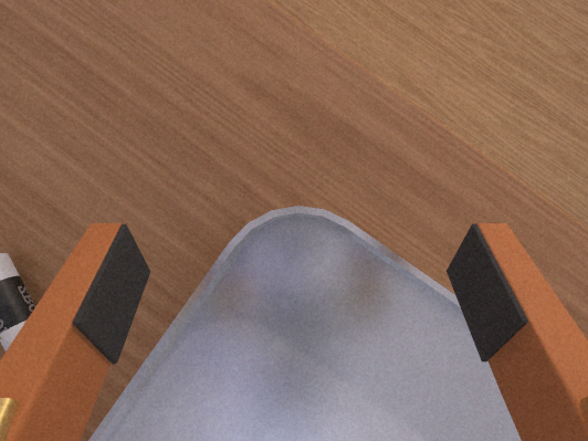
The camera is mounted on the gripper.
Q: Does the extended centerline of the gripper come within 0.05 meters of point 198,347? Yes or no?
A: no
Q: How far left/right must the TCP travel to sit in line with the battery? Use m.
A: 0.149 meters left
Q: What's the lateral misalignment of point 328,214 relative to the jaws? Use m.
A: 0.014 meters right
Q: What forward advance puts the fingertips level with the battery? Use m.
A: 0.024 meters
